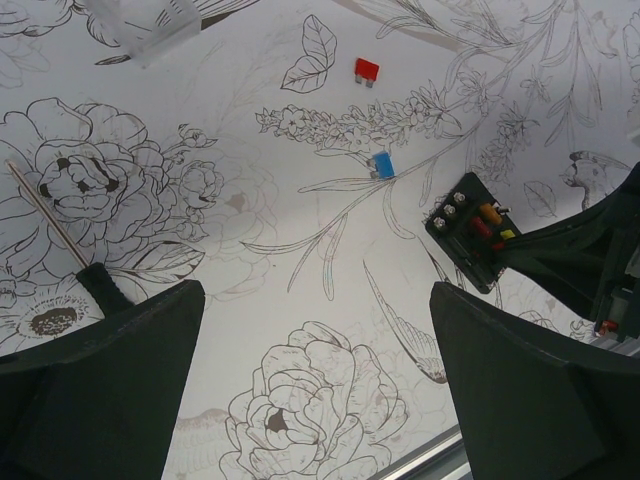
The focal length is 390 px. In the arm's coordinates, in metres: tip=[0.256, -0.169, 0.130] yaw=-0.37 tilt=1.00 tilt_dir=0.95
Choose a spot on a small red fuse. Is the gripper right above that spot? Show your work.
Small red fuse: at (365, 69)
Spot straight below the gripper: (244, 281)
Error right in the image: about 0.091 m
Error up in the image: about 0.165 m
Image right, in the arm's axes = (cos(yaw), sin(yaw)) = (cos(-0.37), sin(-0.37)) = (0.932, -0.362)
Image up, in the arm's axes = (-sin(yaw), cos(yaw)) = (0.362, 0.932)
Move = error right * image right + error up * image up = 0.091 * (0.932, -0.362) + 0.165 * (0.362, 0.932) = (0.145, 0.121) m
Goal = tip + move = (0.256, -0.169) + (0.145, 0.121) = (0.401, -0.048) m
Distance to move = sqrt(0.145^2 + 0.121^2) = 0.189 m
Lined up (within 0.02 m)? 0.189 >= 0.02, so no
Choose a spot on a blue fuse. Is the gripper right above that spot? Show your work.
Blue fuse: at (381, 160)
Spot straight below the gripper: (244, 281)
Error right in the image: about 0.105 m
Error up in the image: about 0.093 m
Image right, in the arm's axes = (cos(yaw), sin(yaw)) = (cos(-0.37), sin(-0.37)) = (0.932, -0.362)
Image up, in the arm's axes = (-sin(yaw), cos(yaw)) = (0.362, 0.932)
Move = error right * image right + error up * image up = 0.105 * (0.932, -0.362) + 0.093 * (0.362, 0.932) = (0.132, 0.049) m
Goal = tip + move = (0.256, -0.169) + (0.132, 0.049) = (0.388, -0.120) m
Distance to move = sqrt(0.132^2 + 0.049^2) = 0.141 m
Lined up (within 0.02 m)? 0.141 >= 0.02, so no
